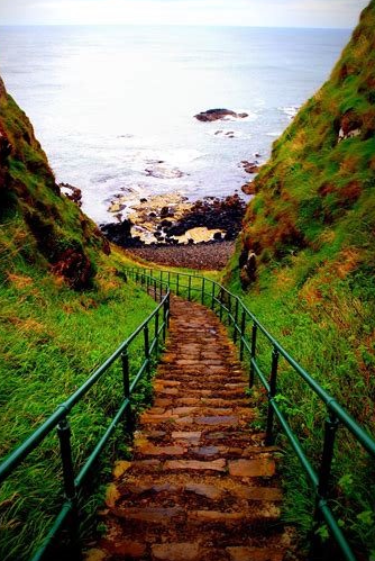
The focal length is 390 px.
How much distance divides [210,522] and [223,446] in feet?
3.72

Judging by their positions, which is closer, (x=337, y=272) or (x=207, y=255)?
(x=337, y=272)

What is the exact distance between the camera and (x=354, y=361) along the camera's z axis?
428 cm

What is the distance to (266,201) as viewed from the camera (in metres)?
13.1

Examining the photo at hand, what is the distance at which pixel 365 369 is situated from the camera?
13.4 feet

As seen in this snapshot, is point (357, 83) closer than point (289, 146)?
Yes

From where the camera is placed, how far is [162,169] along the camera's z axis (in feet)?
166

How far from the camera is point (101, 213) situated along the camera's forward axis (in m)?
36.7

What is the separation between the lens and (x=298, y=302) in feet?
26.5

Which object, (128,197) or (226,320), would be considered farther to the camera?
(128,197)

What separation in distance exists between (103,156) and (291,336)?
176 feet

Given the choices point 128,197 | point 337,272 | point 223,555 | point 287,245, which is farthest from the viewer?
point 128,197

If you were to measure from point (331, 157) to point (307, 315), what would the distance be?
561 cm

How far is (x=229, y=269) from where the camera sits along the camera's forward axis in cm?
1667

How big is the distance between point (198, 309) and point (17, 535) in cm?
1294

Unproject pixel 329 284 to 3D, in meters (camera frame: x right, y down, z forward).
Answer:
(2.69, 0.06, 7.57)

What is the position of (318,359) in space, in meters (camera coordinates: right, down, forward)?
(1.56, 0.93, 4.86)

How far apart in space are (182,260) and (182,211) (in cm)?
1040

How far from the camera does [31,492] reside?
2.62 meters

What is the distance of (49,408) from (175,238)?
29449 mm

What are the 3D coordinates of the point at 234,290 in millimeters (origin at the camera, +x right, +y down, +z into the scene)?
(1640, 326, 13990)

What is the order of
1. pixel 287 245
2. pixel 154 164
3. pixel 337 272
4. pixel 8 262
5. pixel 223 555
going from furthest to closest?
pixel 154 164 → pixel 287 245 → pixel 337 272 → pixel 8 262 → pixel 223 555

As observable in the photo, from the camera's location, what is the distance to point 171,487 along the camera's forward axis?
10.7ft
